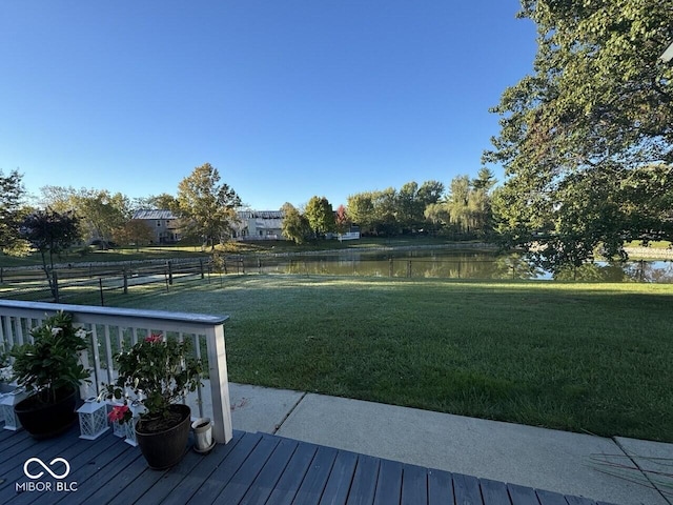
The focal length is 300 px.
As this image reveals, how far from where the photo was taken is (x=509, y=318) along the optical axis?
5027 millimetres

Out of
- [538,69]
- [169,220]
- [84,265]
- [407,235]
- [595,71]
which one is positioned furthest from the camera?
[407,235]

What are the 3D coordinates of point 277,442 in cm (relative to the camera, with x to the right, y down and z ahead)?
(-37, 118, 189)

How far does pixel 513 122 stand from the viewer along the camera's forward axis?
7.66 m

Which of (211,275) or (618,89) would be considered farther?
(211,275)

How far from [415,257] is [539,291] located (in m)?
20.1

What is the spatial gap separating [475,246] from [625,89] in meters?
35.8

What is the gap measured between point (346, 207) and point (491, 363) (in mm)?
52247

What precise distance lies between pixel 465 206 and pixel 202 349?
1462 inches

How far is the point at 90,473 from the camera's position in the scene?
1617 mm

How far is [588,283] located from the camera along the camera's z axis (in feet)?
32.7

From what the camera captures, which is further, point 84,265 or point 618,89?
point 84,265

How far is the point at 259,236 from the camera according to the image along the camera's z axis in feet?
180

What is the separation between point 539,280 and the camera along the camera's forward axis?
11516 millimetres

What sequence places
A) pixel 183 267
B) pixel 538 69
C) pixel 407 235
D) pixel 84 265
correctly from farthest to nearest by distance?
pixel 407 235 → pixel 84 265 → pixel 183 267 → pixel 538 69

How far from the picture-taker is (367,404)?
2.53m

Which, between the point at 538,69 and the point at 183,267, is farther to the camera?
the point at 183,267

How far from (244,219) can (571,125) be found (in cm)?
4976

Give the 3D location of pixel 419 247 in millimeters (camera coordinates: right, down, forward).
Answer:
(11220, -643, 41156)

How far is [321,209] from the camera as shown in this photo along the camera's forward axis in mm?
42906

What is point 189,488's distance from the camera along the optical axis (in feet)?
4.97

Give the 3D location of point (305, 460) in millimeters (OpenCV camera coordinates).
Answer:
(-175, 1174, 1712)

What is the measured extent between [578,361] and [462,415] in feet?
5.97
